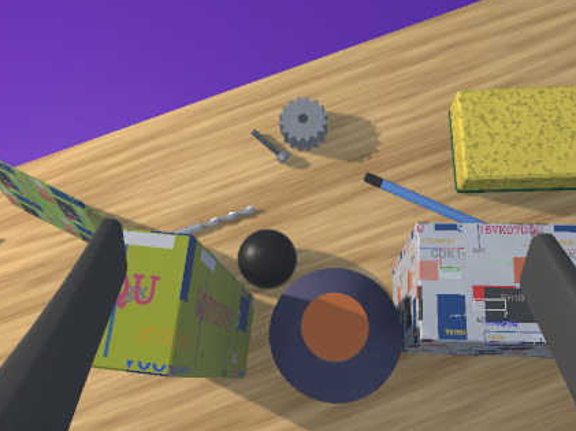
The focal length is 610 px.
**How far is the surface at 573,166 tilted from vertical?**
88°

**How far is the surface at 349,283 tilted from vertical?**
37°

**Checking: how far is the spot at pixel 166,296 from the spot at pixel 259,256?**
16 cm

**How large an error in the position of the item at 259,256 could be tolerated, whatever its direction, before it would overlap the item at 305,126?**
7 cm

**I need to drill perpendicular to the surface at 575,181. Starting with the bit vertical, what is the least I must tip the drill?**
88°

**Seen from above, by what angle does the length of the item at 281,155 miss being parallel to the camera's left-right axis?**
43°

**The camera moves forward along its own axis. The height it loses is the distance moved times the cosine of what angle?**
16°

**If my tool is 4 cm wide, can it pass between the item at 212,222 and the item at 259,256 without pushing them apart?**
No

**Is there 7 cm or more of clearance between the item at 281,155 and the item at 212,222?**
No

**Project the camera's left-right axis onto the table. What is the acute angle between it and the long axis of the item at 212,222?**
18°

